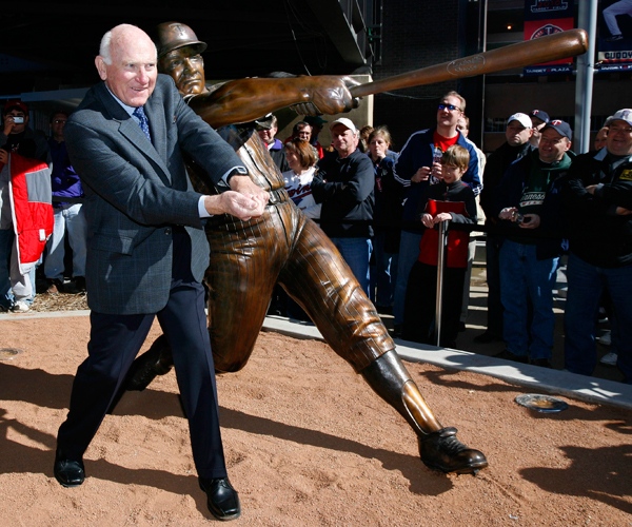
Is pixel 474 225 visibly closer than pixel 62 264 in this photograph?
Yes

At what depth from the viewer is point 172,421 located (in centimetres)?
398

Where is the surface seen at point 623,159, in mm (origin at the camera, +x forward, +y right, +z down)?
(4719, 2109, -713)

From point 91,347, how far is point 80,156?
0.82 meters

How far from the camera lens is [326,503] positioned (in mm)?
3012

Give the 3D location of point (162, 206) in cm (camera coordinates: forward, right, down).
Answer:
(249, -56, -21)

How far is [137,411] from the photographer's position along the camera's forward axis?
412 centimetres

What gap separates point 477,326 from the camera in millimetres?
6758

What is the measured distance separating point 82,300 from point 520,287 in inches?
184

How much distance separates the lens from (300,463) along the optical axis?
3.41m

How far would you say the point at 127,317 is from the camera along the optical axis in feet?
9.37

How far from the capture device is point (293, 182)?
6.40 meters

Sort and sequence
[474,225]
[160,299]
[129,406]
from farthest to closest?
[474,225] → [129,406] → [160,299]

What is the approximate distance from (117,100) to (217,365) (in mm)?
1439

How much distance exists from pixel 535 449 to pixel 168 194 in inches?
92.0

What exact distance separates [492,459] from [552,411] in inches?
31.3

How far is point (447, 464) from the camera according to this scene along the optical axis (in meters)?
3.14

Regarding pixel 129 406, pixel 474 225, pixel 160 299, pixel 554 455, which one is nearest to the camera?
pixel 160 299

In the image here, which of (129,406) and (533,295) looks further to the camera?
(533,295)

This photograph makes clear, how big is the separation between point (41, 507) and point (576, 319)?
366cm

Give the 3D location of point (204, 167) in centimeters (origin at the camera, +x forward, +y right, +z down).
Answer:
(277, -45, -39)

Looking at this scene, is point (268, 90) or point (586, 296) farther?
point (586, 296)

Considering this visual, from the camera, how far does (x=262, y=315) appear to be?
3484mm
